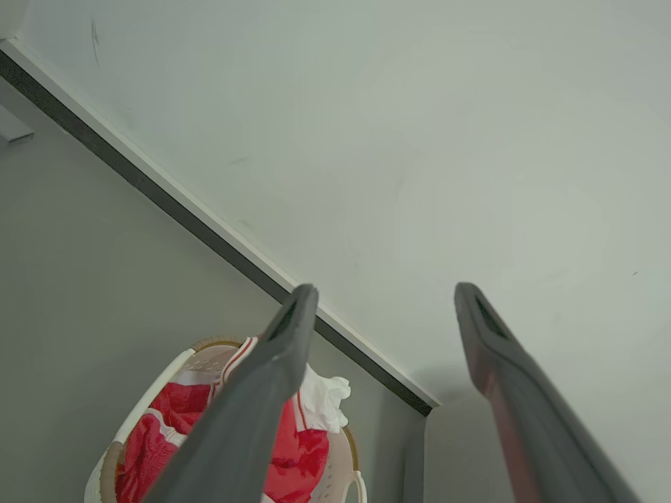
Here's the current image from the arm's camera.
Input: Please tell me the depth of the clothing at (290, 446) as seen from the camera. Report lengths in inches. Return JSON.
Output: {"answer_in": 17}
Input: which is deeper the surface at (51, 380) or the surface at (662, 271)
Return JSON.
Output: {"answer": "surface at (662, 271)"}
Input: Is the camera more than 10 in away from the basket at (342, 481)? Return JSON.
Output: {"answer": true}
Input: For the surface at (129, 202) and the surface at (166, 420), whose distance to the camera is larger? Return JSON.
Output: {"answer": "surface at (129, 202)"}
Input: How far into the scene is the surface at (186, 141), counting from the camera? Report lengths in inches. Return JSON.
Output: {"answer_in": 24}
